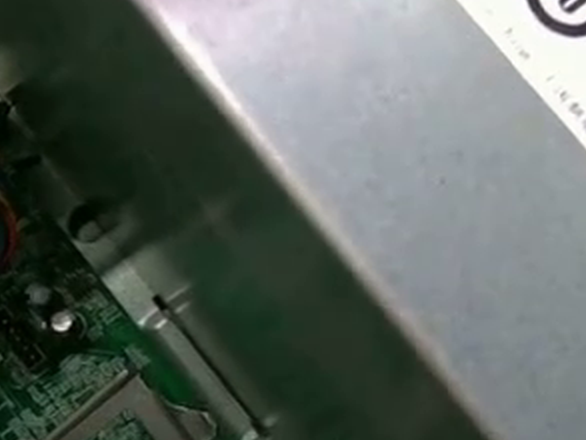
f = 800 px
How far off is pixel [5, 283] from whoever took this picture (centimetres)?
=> 18.5 cm
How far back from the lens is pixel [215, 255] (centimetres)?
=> 9.2 cm
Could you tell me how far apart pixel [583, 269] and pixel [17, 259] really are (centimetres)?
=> 15.7 cm
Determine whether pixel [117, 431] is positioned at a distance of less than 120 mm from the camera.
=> No
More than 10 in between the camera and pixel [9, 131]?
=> No
